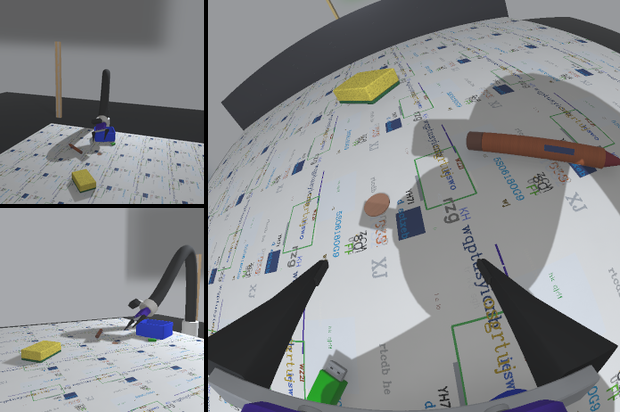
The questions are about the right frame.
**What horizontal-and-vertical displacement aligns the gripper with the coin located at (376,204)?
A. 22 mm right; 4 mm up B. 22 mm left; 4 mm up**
B.

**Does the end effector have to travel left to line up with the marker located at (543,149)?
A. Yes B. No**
B.

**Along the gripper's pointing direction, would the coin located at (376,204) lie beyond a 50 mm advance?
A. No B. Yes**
B.

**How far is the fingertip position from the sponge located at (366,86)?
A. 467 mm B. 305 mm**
B.

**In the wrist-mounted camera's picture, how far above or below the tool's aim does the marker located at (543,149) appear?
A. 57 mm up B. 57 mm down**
A.

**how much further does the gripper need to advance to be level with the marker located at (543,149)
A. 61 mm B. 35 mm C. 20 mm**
A.

